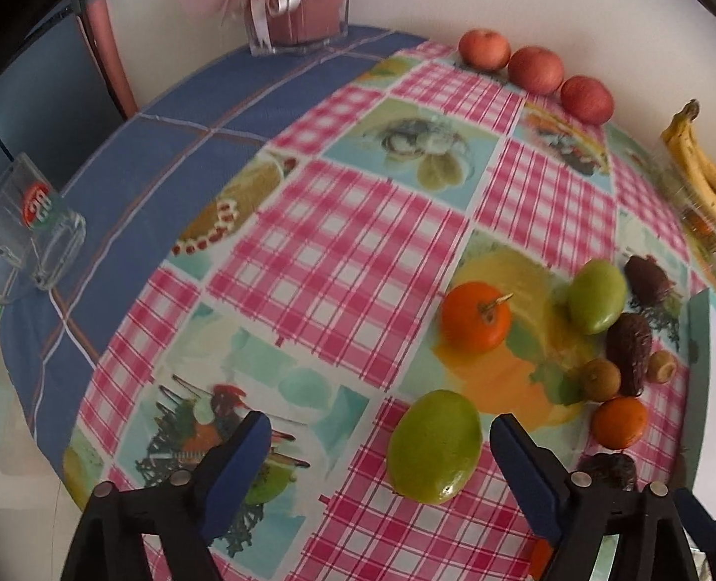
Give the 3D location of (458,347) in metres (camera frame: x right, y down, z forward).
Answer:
(0.048, 0.027, 0.138)

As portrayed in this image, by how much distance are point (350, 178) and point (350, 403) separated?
145 millimetres

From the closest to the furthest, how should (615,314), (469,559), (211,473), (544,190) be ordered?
(211,473) → (469,559) → (615,314) → (544,190)

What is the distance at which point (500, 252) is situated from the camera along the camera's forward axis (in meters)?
0.17

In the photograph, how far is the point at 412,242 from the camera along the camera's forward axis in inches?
7.00

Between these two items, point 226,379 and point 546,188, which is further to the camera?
point 546,188

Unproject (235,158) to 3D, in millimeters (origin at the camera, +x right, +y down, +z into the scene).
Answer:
(-98, -108, 217)

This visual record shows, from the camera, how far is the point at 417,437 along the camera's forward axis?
10.5 cm

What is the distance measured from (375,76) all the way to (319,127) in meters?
0.12

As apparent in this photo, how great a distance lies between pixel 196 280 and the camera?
0.17 meters

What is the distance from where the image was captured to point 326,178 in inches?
7.93

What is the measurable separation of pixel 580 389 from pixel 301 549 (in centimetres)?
17.6

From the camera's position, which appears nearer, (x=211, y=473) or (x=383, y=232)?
(x=211, y=473)

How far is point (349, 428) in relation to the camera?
5.25 inches

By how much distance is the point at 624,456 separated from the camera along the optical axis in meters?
0.10

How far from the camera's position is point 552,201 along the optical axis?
0.650ft

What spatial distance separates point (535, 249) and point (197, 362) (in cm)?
21.7

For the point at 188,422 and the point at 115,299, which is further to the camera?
the point at 115,299

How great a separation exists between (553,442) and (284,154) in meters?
0.26

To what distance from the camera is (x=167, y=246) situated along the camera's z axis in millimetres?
182

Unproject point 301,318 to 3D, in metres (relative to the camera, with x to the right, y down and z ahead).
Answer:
(-0.029, 0.014, 0.157)

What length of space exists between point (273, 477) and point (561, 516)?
4.86 inches

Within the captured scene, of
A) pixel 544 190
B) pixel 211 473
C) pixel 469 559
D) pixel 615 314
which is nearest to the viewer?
pixel 211 473
